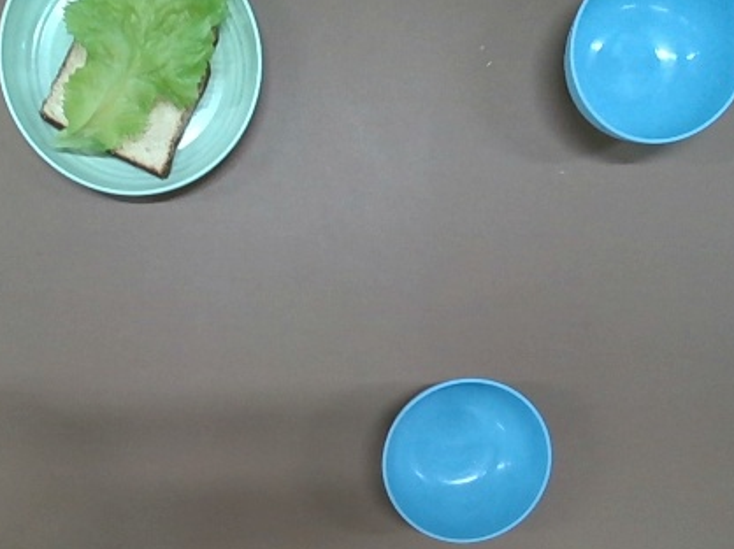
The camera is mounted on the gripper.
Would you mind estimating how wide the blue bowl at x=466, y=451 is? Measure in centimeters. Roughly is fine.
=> 13
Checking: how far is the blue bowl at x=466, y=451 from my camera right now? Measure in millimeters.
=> 582
